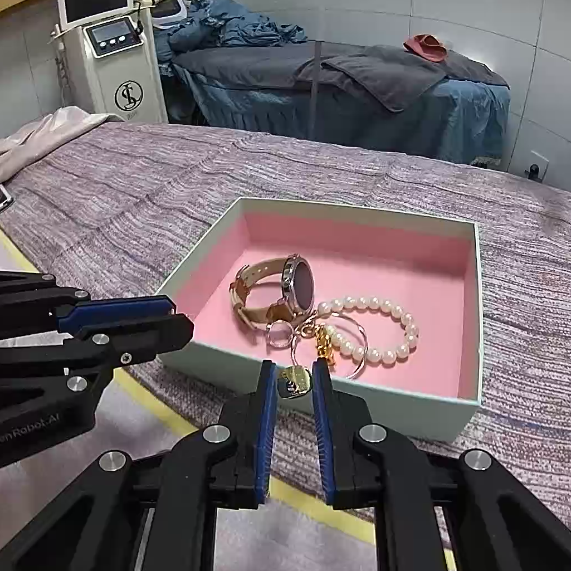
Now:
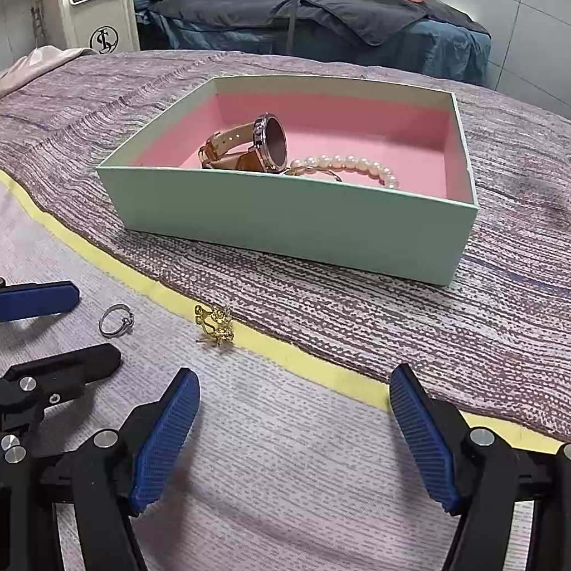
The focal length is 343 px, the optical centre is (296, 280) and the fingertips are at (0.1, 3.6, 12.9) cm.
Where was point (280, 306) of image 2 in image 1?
[308, 464]
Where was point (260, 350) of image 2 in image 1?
[291, 502]
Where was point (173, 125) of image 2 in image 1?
[206, 255]
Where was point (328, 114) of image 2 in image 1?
[353, 242]
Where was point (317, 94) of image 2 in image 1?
[342, 221]
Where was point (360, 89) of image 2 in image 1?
[384, 218]
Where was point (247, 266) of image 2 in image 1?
[279, 423]
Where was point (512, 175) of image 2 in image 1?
[529, 298]
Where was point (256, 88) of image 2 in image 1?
[282, 211]
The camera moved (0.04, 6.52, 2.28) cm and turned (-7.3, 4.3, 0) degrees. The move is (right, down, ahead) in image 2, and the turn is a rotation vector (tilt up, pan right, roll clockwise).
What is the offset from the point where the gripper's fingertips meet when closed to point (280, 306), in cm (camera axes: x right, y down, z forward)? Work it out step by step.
Same point in image 1: (308, 464)
Lens distortion: too large to triangulate
Depth by eye ≈ 15.3 cm
Right of the camera = (x - centre x) * depth / focal length = (280 - 296) * 15.3 / 343 = -0.7 cm
Down from the camera = (y - centre y) * depth / focal length = (306 - 280) * 15.3 / 343 = 1.2 cm
Offset = (right, down, depth) - fingertips = (-0.7, 1.2, 15.3) - (0.1, 3.6, 12.9) = (-0.8, -2.4, 2.4) cm
Between the fingers? no
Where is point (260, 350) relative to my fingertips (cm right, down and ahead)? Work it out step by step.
Same point in image 1: (291, 502)
Lens distortion: too large to triangulate
Depth by eye ≈ 14.0 cm
Right of the camera = (x - centre x) * depth / focal length = (260 - 296) * 14.0 / 343 = -1.5 cm
Down from the camera = (y - centre y) * depth / focal length = (350 - 280) * 14.0 / 343 = 2.9 cm
Offset = (right, down, depth) - fingertips = (-1.5, 2.9, 14.0) - (0.1, 3.6, 12.9) = (-1.6, -0.7, 1.1) cm
Between the fingers? maybe
